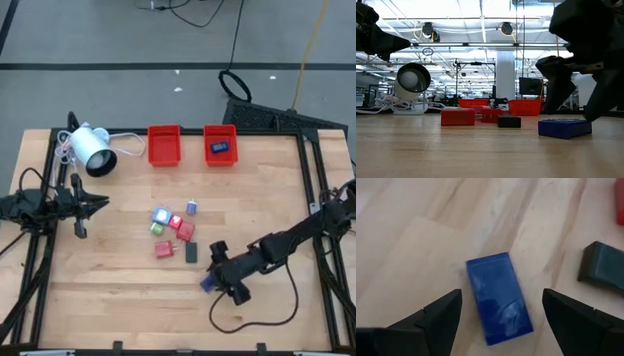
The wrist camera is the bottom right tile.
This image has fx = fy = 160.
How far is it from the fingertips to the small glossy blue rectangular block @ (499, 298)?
0.003 m
